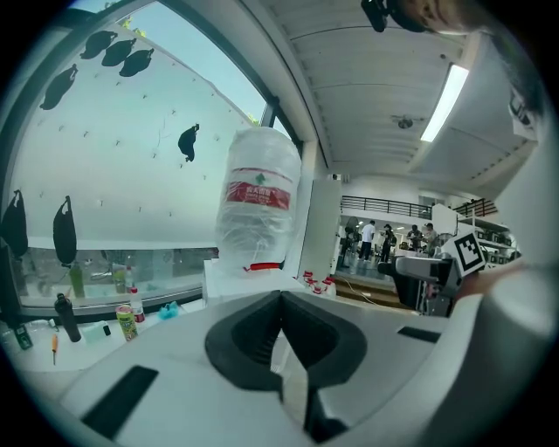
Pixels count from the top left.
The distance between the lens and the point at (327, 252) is 1.71 meters.
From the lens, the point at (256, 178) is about 0.35 meters away.
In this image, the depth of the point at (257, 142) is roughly 0.35 meters.
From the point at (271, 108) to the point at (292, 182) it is 1.50 meters.
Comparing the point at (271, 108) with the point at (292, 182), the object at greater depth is the point at (271, 108).
